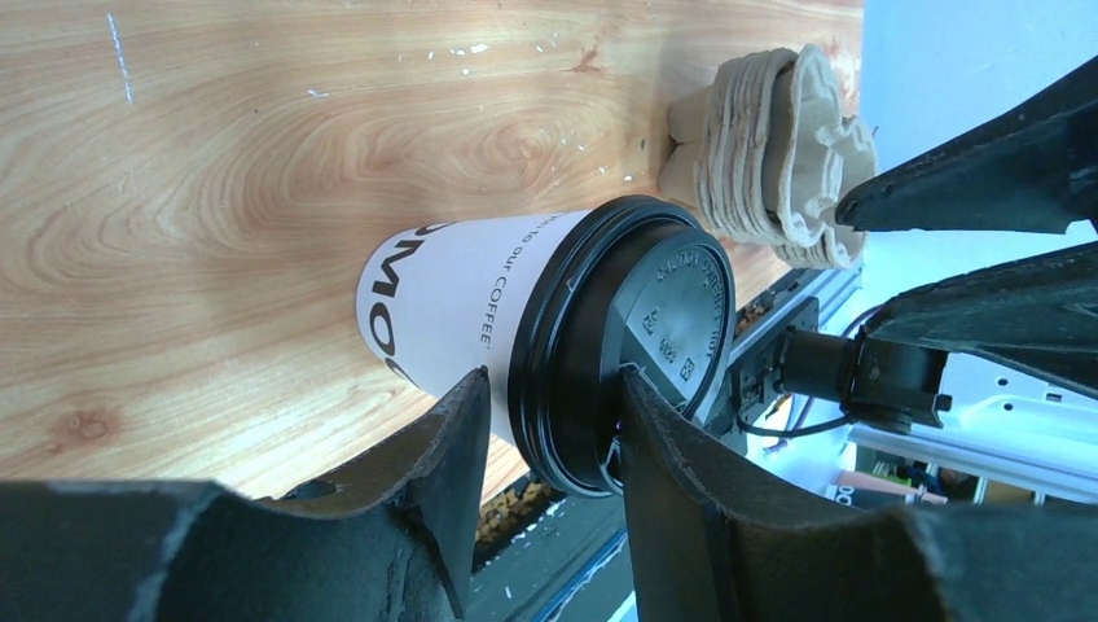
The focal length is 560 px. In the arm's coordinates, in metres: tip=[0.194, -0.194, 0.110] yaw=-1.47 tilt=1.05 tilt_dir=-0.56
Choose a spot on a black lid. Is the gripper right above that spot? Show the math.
Black lid: at (631, 298)
Going straight down, the gripper lands at: (395, 341)
Offset right in the picture ≈ 0.008 m
Offset up in the picture ≈ 0.023 m
Picture right, in the arm's axes = (cos(yaw), sin(yaw)) = (cos(-1.47), sin(-1.47)) = (0.101, -0.995)
Picture up, in the arm's axes = (-sin(yaw), cos(yaw)) = (0.995, 0.101)
Move = offset right × picture right + offset up × picture up = 0.008 × (0.101, -0.995) + 0.023 × (0.995, 0.101) = (0.024, -0.006) m
New position = tip + move = (0.194, -0.194) + (0.024, -0.006) = (0.218, -0.200) m
Distance to move = √(0.024² + (-0.006)²) = 0.025 m
Lined up (within 0.02 m)? 0.025 ≥ 0.02, so no
